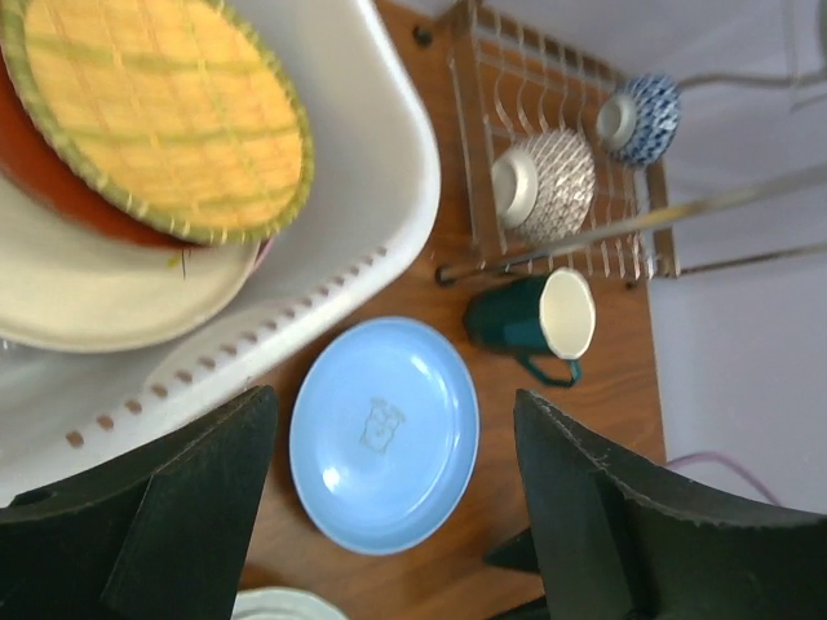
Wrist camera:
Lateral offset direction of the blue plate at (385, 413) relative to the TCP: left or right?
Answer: Left
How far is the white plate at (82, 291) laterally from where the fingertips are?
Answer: Left by 18.0 centimeters
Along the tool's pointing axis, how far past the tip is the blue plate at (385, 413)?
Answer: Approx. 15.6 centimeters
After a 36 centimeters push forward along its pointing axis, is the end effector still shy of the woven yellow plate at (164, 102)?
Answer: No
